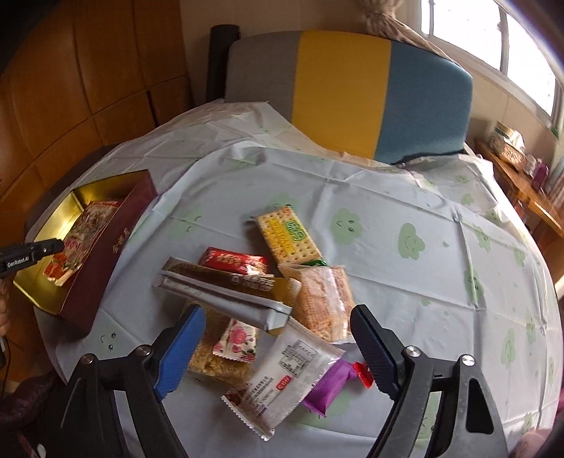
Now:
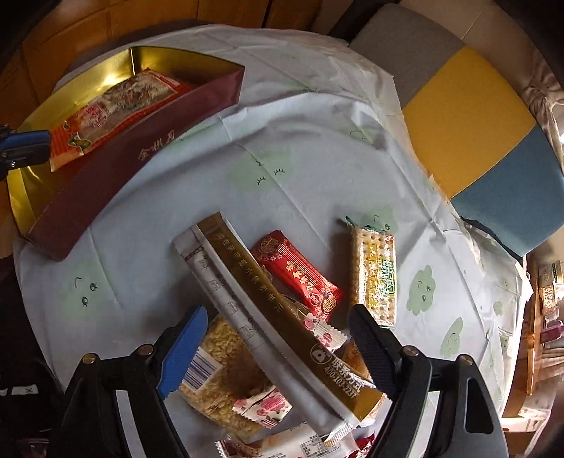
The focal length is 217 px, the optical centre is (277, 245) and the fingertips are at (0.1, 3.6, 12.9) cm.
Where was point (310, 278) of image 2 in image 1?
[236, 259]
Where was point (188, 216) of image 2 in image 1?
[155, 268]
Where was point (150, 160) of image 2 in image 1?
[122, 253]
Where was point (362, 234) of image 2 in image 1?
[262, 218]
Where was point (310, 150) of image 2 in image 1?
[213, 195]
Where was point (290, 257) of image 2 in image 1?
[217, 254]
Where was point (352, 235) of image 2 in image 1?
[257, 223]
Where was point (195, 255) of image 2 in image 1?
[164, 281]
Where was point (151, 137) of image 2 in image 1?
[116, 237]
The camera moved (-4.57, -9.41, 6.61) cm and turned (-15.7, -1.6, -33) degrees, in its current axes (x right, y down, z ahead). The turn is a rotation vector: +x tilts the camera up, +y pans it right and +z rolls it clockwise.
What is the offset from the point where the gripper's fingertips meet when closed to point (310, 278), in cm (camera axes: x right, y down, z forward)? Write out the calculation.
Same point in image 1: (236, 259)
Lens distortion: small
With the camera's turn undone = (236, 259) rotated by (15.7, 1.6, 33) degrees = (257, 178)
Shift in y = 178 - 278 = -100 px
Pixels from centre = 178 - 245 = -67 px
Depth = (focal length * move down - pixels from centre * move ahead) / shift = (217 * (-9.41) - (-67) * 6.61) / (-100) = (-2041.97 - (-442.87)) / (-100) = -1599.1 / (-100) = 16.0 cm
Right of the camera = (x - centre x) * depth / focal length = (310 - 277) * 16.0 / 217 = 2.4 cm
Down from the camera = (y - centre y) * depth / focal length = (278 - 245) * 16.0 / 217 = 2.4 cm
From the fingertips = (right, down, depth) - fingertips = (2.4, 2.4, 16.0) - (0.1, 3.6, 12.9) = (2.3, -1.2, 3.1) cm
Is that point where the fingertips would close? no
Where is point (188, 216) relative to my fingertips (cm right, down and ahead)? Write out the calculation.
Same point in image 1: (155, 268)
Lens distortion: too large to triangulate
Estimated depth ~ 16.3 cm
Right of the camera ~ -7.1 cm
Down from the camera ~ -2.4 cm
From the fingertips = (right, down, depth) - fingertips = (-7.1, -2.4, 16.3) - (0.1, 3.6, 12.9) = (-7.2, -6.0, 3.4) cm
Is that point where the fingertips would close? no
